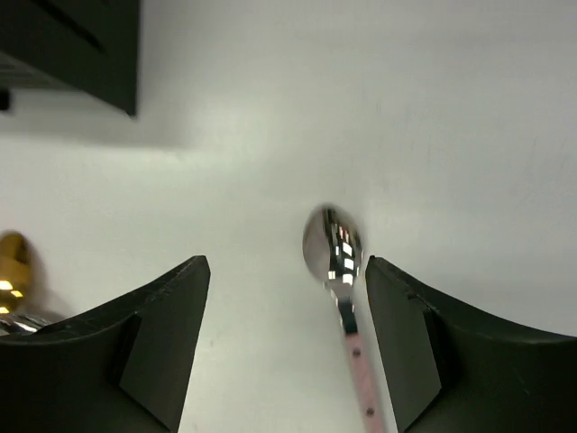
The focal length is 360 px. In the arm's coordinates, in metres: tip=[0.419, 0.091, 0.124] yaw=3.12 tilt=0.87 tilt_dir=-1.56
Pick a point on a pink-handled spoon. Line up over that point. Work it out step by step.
Pink-handled spoon: at (333, 248)
Where the gripper would land: (294, 244)
Error right in the image ≈ 0.027 m
Error up in the image ≈ -0.001 m
Image right, in the arm's axes = (cos(yaw), sin(yaw)) = (cos(3.12), sin(3.12)) = (-1.000, 0.022)
Image up, in the arm's axes = (-sin(yaw), cos(yaw)) = (-0.022, -1.000)
Move = error right × image right + error up × image up = 0.027 × (-1.000, 0.022) + (-0.001) × (-0.022, -1.000) = (-0.027, 0.002) m
Goal = tip + move = (0.419, 0.091) + (-0.027, 0.002) = (0.392, 0.093) m
Distance to move = √((-0.027)² + 0.002²) = 0.027 m
Lined up to begin with (within 0.02 m)? 0.027 ≥ 0.02, so no
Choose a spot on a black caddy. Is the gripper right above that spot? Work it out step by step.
Black caddy: at (68, 45)
Where the gripper would land: (294, 244)
Error right in the image ≈ -0.115 m
Error up in the image ≈ 0.110 m
Image right, in the arm's axes = (cos(yaw), sin(yaw)) = (cos(3.12), sin(3.12)) = (-1.000, 0.022)
Image up, in the arm's axes = (-sin(yaw), cos(yaw)) = (-0.022, -1.000)
Move = error right × image right + error up × image up = -0.115 × (-1.000, 0.022) + 0.110 × (-0.022, -1.000) = (0.113, -0.113) m
Goal = tip + move = (0.419, 0.091) + (0.113, -0.113) = (0.532, -0.022) m
Distance to move = √(0.113² + (-0.113)²) = 0.160 m
Lined up (within 0.02 m)? 0.160 ≥ 0.02, so no
